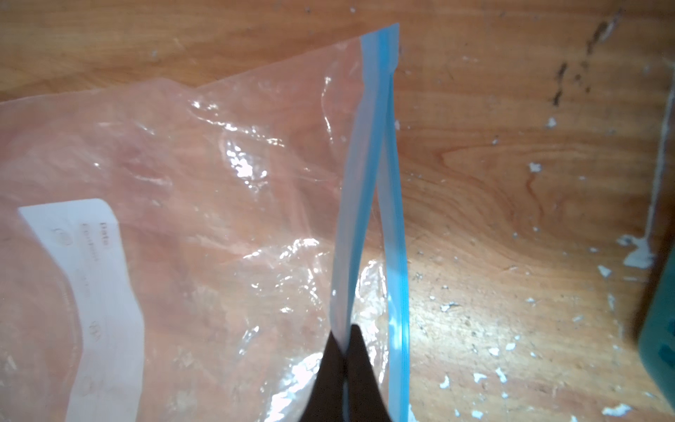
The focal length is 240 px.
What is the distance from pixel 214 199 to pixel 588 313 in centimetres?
20.1

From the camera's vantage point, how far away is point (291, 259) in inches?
5.38

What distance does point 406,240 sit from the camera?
0.125m

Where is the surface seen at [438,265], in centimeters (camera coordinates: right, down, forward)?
(5.0, 3.1, 12.4)

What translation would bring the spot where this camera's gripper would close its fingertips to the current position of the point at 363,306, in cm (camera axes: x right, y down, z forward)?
(1.2, 0.3, 3.8)

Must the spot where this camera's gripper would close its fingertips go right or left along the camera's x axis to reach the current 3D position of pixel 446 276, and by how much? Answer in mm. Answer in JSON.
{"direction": "right", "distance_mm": 55}

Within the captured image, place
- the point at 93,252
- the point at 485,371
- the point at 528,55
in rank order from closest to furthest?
1. the point at 528,55
2. the point at 485,371
3. the point at 93,252

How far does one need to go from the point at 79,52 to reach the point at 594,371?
0.330 metres

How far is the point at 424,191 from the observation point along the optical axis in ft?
0.390

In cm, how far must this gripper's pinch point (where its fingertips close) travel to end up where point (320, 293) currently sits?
4.6

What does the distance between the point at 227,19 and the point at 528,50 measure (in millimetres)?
144

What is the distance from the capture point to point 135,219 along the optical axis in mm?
146

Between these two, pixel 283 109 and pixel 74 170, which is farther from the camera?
pixel 74 170

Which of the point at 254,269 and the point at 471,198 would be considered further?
the point at 254,269

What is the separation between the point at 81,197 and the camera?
150 mm

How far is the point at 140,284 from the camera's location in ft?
0.504

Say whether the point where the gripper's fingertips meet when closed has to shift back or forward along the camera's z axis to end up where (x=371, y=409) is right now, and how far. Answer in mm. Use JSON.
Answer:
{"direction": "back", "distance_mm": 35}

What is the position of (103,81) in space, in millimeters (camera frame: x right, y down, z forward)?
(-145, -68, 142)

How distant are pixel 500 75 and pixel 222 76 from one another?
138 millimetres

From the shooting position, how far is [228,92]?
0.129 m

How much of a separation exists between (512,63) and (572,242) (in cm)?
8.2

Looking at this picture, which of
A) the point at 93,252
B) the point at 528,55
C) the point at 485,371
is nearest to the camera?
the point at 528,55

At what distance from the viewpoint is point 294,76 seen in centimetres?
12.1

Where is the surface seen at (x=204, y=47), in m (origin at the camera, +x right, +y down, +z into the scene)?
(-0.075, -0.078, 0.127)

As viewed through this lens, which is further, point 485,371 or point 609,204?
point 485,371

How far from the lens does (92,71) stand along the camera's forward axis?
0.467 ft

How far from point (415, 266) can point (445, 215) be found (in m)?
0.030
